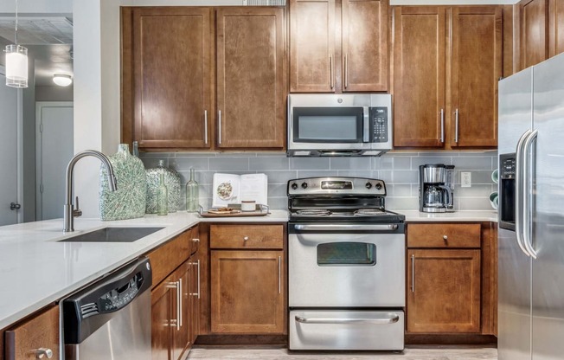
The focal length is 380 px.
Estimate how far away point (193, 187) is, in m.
2.85
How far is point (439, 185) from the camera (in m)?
2.75
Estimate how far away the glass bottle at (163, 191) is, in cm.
255.3
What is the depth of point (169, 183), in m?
2.79
